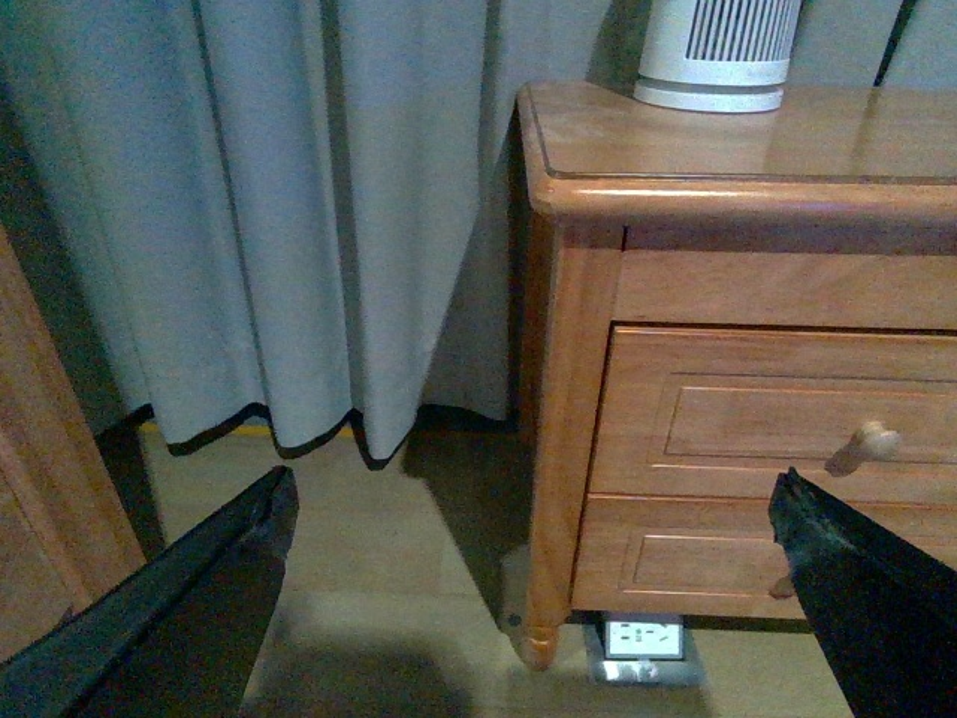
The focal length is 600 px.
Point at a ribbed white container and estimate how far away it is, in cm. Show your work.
Location: (715, 56)
Opposite edges: (642, 56), (790, 56)
Apparent size = 790 - 642 = 148 px
Physical size ≈ 11.8 cm
Distance from the camera = focal length * physical size / apparent size = 600 * 11.8 / 148 = 47.8 cm
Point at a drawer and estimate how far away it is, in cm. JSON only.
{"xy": [709, 410], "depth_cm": 39.5}
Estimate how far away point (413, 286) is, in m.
0.739
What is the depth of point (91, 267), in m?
0.743
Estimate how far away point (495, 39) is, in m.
0.608
